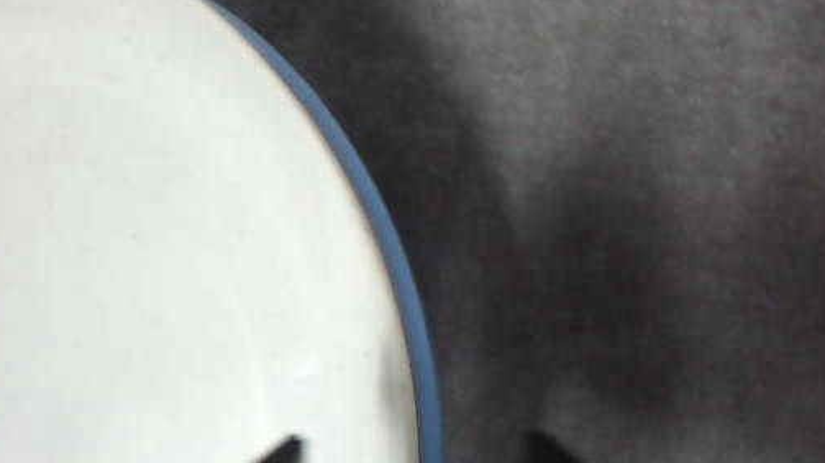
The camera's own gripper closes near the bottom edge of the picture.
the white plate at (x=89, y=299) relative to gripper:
Left: 0.074 m, up: 0.007 m, forward: 0.051 m.
